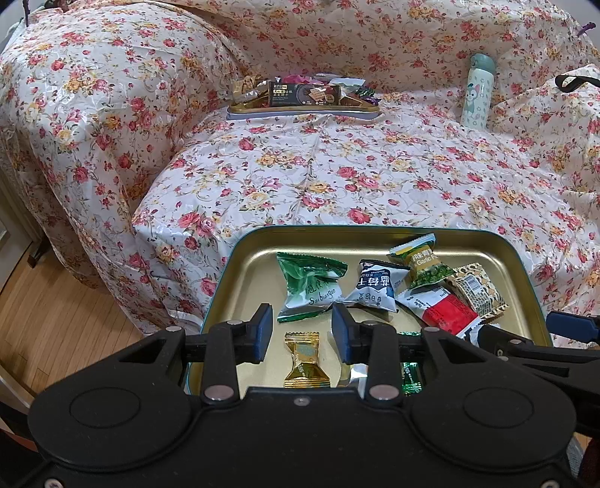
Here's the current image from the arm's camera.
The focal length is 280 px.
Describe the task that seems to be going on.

Picking up or sorting wrapped snacks

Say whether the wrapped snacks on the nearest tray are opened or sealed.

They look sealed.

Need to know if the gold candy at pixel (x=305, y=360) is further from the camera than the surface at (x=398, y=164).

no

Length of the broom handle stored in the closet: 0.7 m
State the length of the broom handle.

0.7 m

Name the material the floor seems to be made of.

Wood or wood-look laminate

